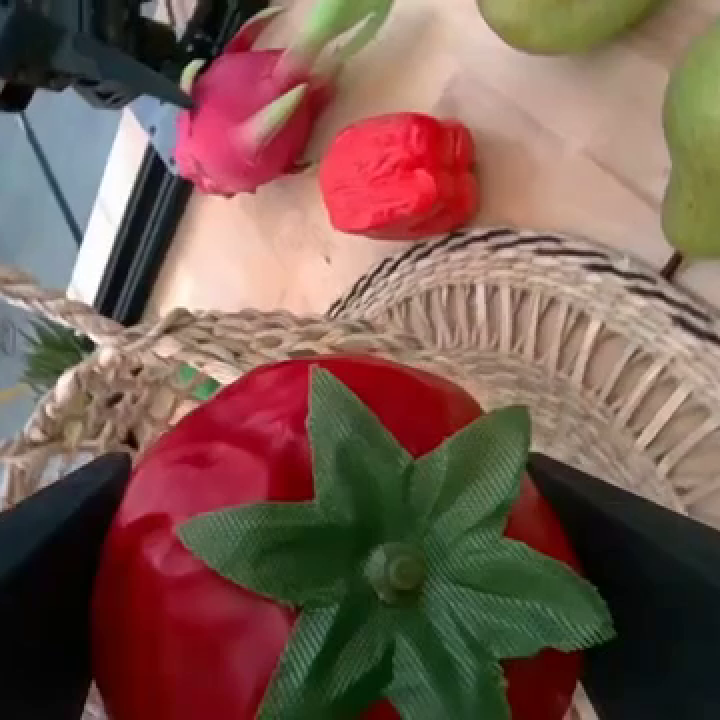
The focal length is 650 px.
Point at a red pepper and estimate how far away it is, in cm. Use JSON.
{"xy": [399, 181], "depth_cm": 33.8}
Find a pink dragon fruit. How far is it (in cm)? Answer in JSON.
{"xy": [261, 93], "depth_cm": 41.7}
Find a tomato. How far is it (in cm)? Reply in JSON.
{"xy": [189, 633], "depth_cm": 7.3}
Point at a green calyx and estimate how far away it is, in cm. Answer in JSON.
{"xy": [425, 597], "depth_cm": 7.1}
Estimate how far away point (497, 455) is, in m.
0.077
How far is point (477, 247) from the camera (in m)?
0.361
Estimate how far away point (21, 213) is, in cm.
341.5
